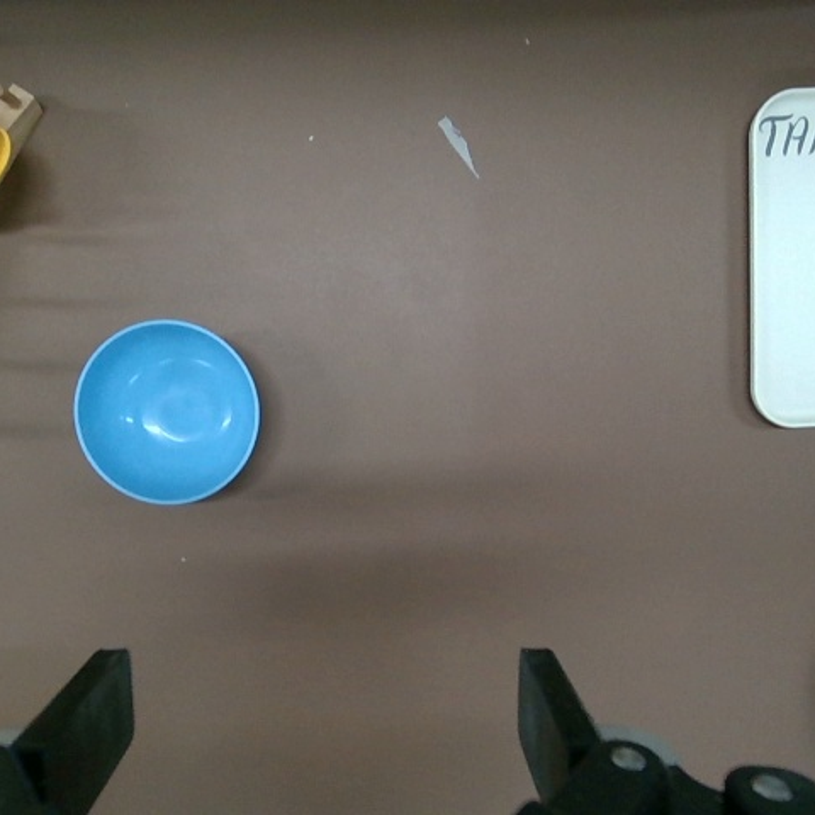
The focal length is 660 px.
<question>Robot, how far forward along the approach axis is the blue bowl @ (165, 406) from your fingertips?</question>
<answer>About 0.352 m along the axis.</answer>
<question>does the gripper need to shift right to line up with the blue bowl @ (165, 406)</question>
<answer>no</answer>
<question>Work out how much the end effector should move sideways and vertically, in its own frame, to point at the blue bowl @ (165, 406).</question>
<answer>Go 0.149 m to the left and 0.038 m up.</answer>
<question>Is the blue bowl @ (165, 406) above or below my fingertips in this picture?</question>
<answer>In the picture, the blue bowl @ (165, 406) is above the fingertips.</answer>
